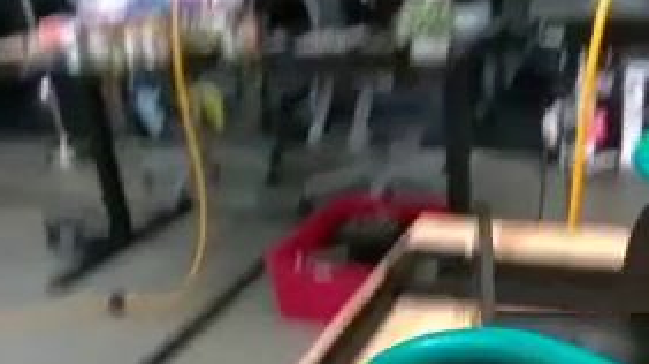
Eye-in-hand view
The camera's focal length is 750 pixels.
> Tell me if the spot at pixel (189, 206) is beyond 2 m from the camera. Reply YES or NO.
YES
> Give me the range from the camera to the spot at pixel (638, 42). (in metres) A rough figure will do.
~0.9 m
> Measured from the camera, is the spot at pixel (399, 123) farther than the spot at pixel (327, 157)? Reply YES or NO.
NO
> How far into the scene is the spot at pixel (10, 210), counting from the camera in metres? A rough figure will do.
~3.6 m
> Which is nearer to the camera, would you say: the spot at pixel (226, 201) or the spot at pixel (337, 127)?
the spot at pixel (337, 127)
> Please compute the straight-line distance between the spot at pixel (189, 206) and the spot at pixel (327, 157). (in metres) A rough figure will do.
~0.7 m
